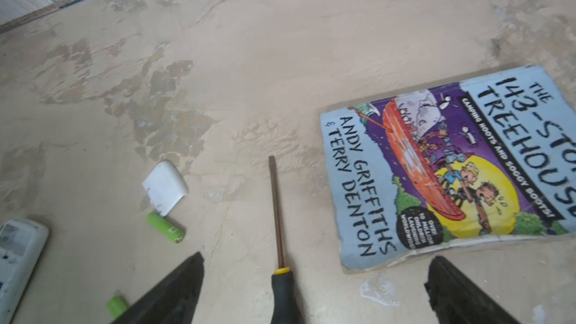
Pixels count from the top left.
[INFO] lens-to-small white lid at (165, 188) distance: 9.6 inches
[INFO] the picture book at (472, 167) left/right of gripper: right
[INFO] lens-to-picture book at (472, 167) distance: 7.0 inches
[INFO] left or right from the gripper to the small white lid at (165, 188): left
